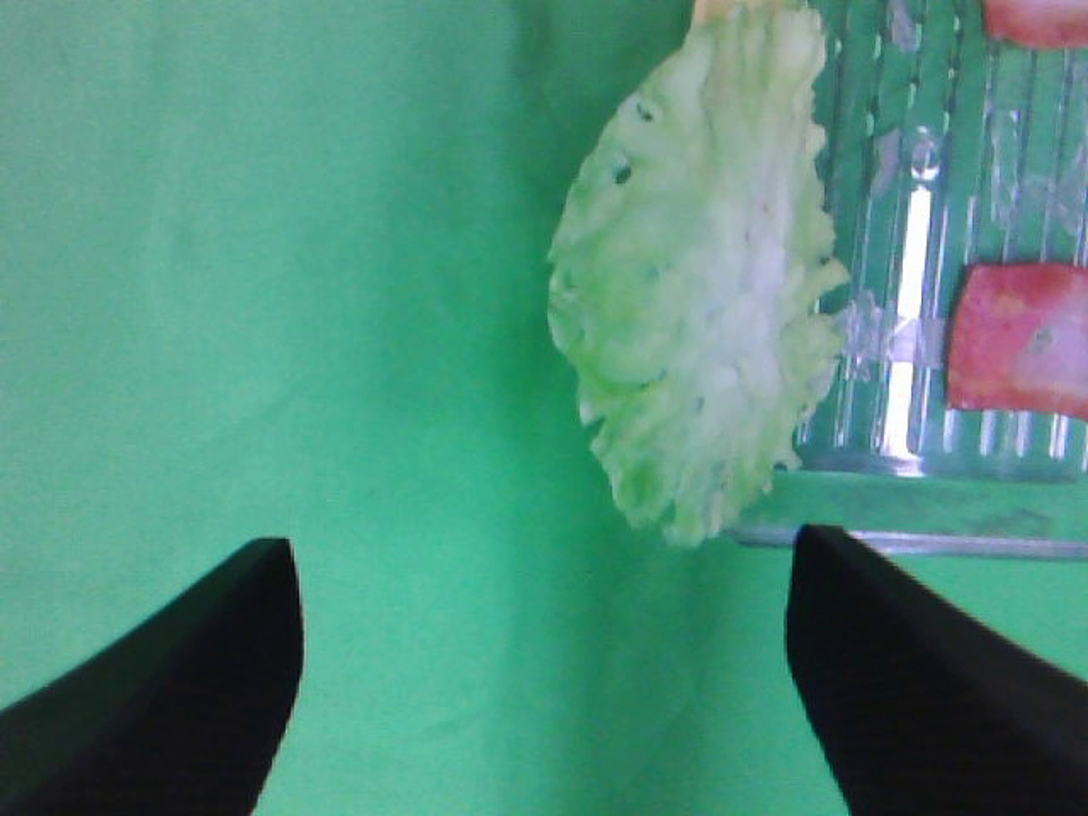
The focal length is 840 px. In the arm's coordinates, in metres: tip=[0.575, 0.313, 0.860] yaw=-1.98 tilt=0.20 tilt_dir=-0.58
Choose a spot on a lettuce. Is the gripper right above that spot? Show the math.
Lettuce: pixel (708, 291)
Where the gripper would land: (516, 408)
Offset right in the image ≈ 0.040 m
Offset up in the image ≈ 0.039 m
Image right, in the arm's axes = (cos(yaw), sin(yaw)) = (cos(-1.98), sin(-1.98)) = (-0.398, -0.917)
Image up, in the arm's axes = (-sin(yaw), cos(yaw)) = (0.917, -0.398)
Move = offset right * image right + offset up * image up = 0.040 * (-0.398, -0.917) + 0.039 * (0.917, -0.398) = (0.020, -0.052) m
Target = tip + move = (0.575, 0.313) + (0.020, -0.052) = (0.595, 0.261) m
Length of the move = sqrt(0.020^2 + (-0.052)^2) = 0.056 m
Lined up (within 0.02 m)? 0.056 >= 0.02, so no
